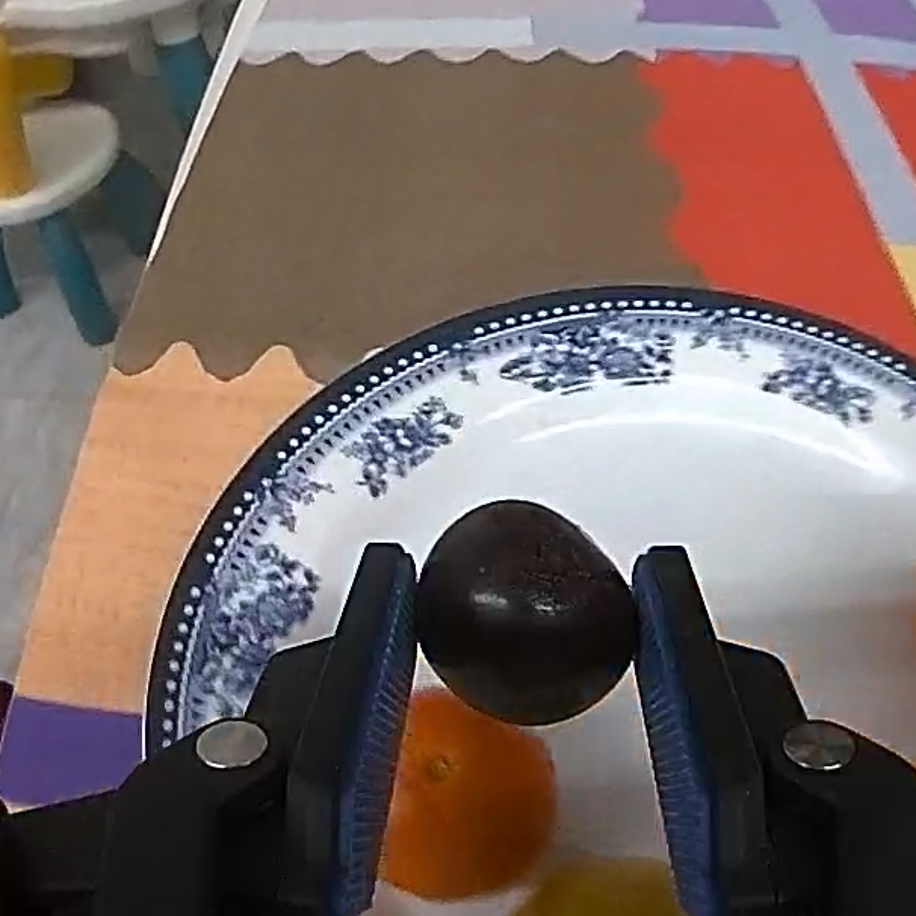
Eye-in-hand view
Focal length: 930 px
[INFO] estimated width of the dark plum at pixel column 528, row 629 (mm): 30
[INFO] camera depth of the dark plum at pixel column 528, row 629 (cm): 10.8
